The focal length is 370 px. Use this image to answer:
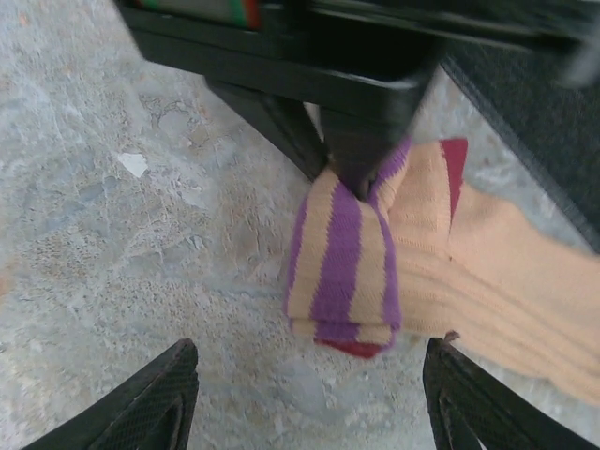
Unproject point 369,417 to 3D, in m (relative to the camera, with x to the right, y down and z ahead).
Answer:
(0.027, 0.077, 0.146)

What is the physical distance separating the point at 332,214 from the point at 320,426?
0.080 meters

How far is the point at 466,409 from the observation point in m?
0.070

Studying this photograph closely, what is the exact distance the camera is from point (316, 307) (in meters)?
0.121

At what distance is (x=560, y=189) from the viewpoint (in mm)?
223

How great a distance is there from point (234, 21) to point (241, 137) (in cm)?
9.5

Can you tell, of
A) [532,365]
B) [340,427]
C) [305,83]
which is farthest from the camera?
[532,365]

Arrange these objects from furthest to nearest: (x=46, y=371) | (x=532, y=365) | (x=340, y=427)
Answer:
(x=532, y=365) → (x=340, y=427) → (x=46, y=371)

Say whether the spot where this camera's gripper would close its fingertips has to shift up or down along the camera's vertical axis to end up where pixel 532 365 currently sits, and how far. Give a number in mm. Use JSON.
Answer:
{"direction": "down", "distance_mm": 34}

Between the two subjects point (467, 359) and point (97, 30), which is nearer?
point (467, 359)

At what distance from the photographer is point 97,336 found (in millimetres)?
121

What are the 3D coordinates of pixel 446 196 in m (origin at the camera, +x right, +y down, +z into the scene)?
(0.062, -0.013, 0.159)

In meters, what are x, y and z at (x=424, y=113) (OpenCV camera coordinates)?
(0.068, -0.063, 0.207)

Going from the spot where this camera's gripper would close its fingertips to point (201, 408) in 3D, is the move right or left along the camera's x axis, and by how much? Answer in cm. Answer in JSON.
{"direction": "left", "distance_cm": 3.7}

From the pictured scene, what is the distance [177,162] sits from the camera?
14.7cm

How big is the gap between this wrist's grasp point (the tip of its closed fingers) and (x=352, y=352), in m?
0.032

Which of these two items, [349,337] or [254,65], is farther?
[349,337]

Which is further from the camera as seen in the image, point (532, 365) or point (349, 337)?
point (532, 365)

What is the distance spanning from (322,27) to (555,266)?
0.196 m

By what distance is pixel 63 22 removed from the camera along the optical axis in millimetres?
147

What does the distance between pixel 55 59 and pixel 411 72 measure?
0.469 feet

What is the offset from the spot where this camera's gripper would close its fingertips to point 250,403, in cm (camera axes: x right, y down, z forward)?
(-2.1, 3.0, 3.7)

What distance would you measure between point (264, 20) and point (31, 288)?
0.113m

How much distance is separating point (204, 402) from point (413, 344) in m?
0.091

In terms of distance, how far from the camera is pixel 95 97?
0.143 meters

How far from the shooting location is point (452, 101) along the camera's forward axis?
0.718 feet

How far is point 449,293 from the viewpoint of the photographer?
0.162 meters
